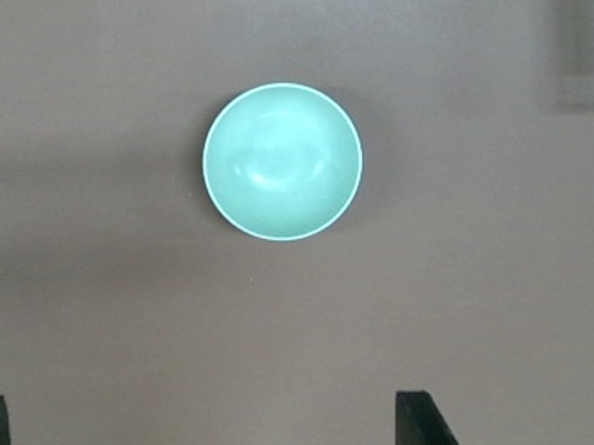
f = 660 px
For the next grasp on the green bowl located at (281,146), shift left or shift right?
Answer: Hmm, right.
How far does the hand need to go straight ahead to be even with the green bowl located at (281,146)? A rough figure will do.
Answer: 44 cm or so.
